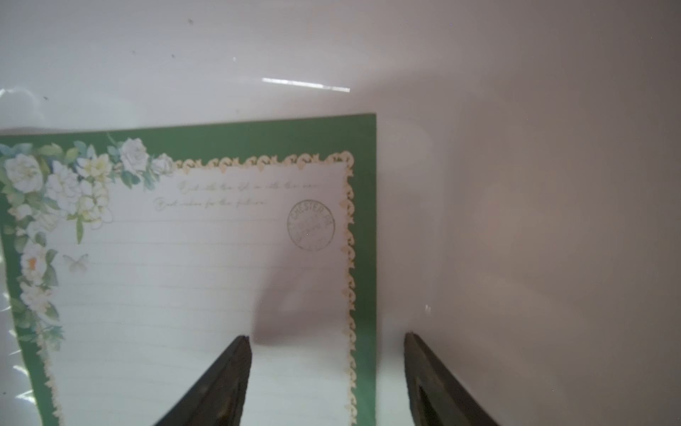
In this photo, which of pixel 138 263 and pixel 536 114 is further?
pixel 138 263

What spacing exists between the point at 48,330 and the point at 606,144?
24.9cm

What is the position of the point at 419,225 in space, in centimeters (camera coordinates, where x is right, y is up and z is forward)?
(3.4, -0.5, 9.0)

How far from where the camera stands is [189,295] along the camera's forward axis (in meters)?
0.107

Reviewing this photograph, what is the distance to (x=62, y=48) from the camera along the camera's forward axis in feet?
0.302

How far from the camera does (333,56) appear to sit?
0.082 metres

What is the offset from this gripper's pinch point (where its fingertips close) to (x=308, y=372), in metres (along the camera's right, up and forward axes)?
(-0.010, -0.017, 0.013)

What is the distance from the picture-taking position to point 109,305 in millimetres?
113

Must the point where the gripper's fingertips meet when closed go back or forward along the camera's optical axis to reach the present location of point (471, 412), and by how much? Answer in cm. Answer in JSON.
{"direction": "back", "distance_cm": 3.8}

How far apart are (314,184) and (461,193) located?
0.054 meters

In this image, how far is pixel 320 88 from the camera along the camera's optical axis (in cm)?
8.4

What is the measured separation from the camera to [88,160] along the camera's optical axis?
101 mm

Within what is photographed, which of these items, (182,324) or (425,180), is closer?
(425,180)

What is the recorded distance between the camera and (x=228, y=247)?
4.00 inches

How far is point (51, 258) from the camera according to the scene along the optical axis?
11.3 cm

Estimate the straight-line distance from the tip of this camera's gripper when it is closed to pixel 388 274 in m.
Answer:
0.036

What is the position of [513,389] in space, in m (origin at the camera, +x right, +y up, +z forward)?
(0.076, -0.068, 0.098)

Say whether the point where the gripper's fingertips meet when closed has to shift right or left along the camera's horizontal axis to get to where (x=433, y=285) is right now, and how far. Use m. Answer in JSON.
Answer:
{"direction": "right", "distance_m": 0.041}

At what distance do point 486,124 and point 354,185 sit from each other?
4.9cm

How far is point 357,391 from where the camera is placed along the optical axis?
106 millimetres

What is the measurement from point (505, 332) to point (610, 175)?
0.063 metres

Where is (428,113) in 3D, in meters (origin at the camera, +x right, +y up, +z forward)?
(0.034, 0.032, 0.082)

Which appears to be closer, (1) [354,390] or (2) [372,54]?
(2) [372,54]

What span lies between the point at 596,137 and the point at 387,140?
68 millimetres

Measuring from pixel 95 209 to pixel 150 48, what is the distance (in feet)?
0.226
